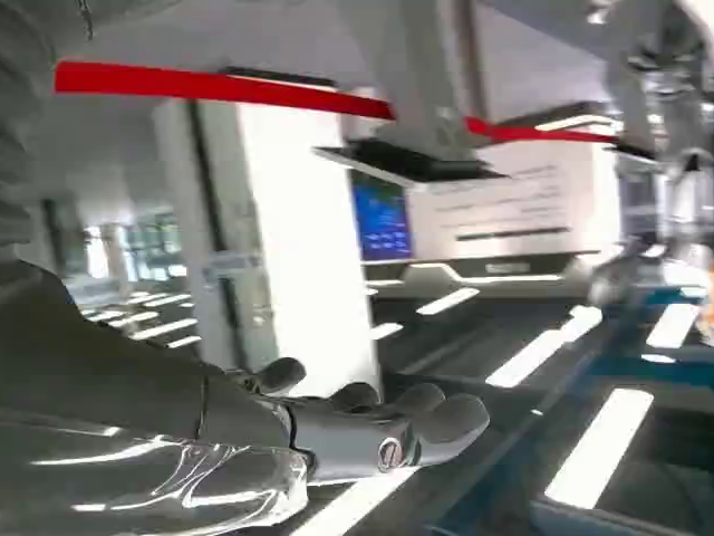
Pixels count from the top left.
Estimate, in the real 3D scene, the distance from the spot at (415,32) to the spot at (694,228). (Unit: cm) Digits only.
106
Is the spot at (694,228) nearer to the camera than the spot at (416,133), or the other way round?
spot at (416,133)
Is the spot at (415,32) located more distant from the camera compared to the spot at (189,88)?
yep
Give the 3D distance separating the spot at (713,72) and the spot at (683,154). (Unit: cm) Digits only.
25
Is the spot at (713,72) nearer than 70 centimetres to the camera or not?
nope
